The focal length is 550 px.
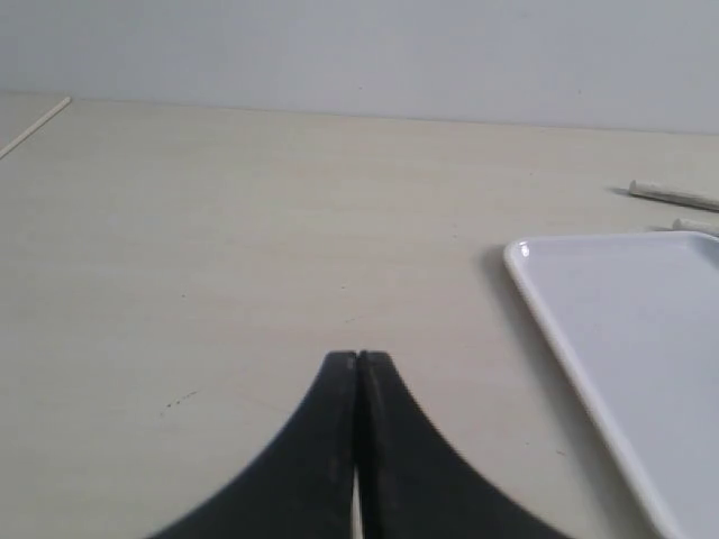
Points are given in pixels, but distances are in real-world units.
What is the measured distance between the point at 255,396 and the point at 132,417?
68 mm

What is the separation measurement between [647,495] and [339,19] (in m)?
0.518

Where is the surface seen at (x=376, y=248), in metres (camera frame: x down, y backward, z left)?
(0.003, -0.450, -0.016)

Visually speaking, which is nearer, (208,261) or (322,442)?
(322,442)

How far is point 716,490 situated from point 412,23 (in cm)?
49.9

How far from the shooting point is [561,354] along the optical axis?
1.174 ft

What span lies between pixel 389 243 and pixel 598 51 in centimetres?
35.3

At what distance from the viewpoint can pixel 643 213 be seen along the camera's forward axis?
0.508m

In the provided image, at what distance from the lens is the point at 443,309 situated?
0.394 metres

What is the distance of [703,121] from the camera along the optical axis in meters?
0.658

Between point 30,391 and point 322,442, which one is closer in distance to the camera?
point 322,442

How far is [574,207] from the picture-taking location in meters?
0.515

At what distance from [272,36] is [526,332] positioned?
432mm

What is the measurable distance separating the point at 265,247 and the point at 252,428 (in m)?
0.170

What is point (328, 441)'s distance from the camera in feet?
0.265

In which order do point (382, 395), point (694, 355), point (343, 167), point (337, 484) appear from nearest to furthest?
point (337, 484), point (382, 395), point (694, 355), point (343, 167)

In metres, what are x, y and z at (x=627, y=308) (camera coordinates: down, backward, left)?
(0.046, -0.401, -0.194)

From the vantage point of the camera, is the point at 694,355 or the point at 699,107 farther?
the point at 699,107

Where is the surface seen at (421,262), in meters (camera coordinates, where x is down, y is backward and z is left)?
(0.014, -0.438, -0.051)

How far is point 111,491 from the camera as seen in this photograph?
0.276m

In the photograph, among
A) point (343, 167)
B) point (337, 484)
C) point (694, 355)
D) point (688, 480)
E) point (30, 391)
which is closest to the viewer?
point (337, 484)

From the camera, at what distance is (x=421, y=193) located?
527mm

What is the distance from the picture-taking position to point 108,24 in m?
0.618
